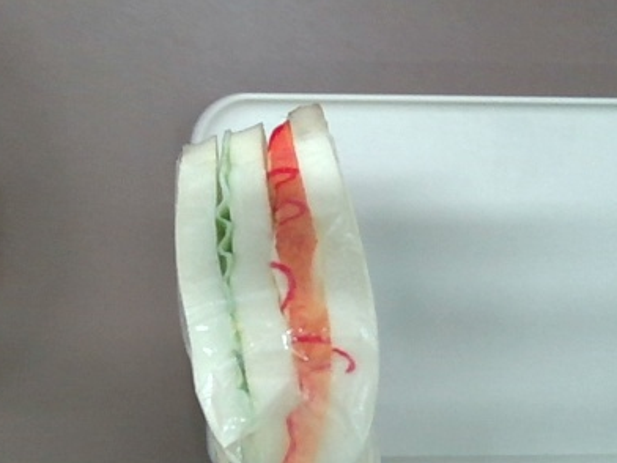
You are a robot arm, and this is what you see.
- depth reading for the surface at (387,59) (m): 0.371
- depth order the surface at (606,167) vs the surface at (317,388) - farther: surface at (606,167)
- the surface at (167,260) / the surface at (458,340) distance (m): 0.199
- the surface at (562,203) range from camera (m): 0.383
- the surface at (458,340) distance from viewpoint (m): 0.402
